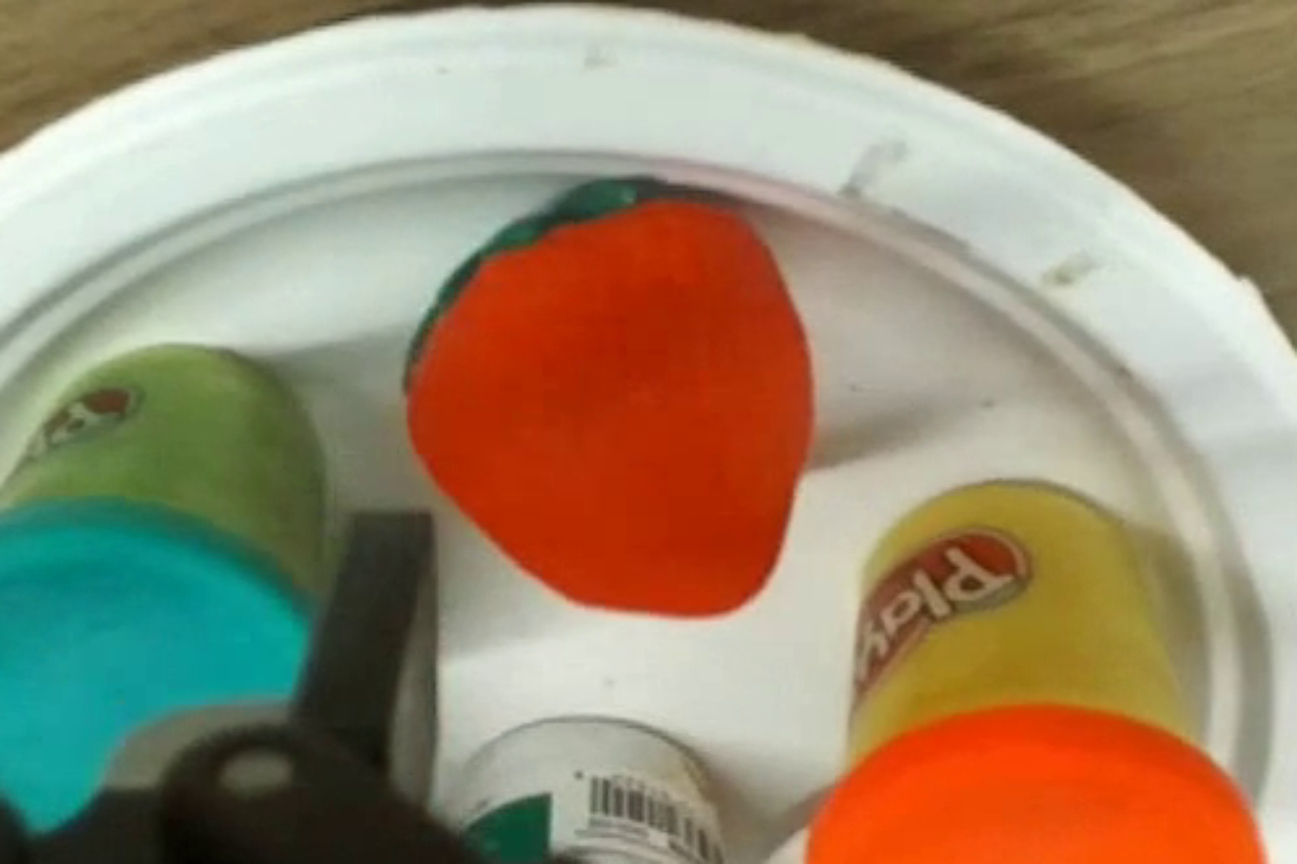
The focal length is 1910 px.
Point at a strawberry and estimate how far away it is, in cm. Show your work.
Position in the image: (611, 398)
Edges: (405, 404), (812, 404)
Apparent size = 812 - 405 = 407 px
Actual size: about 4.5 cm
Distance from the camera = focal length * actual size / apparent size = 1910 * 4.5 / 407 = 21.1 cm
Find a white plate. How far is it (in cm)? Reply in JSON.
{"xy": [559, 58], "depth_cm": 20.0}
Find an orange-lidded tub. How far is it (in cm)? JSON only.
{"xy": [1042, 857], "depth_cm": 21.3}
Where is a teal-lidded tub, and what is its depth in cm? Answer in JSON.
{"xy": [63, 648], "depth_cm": 19.8}
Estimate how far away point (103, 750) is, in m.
0.204
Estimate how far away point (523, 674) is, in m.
0.270
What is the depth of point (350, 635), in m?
0.132
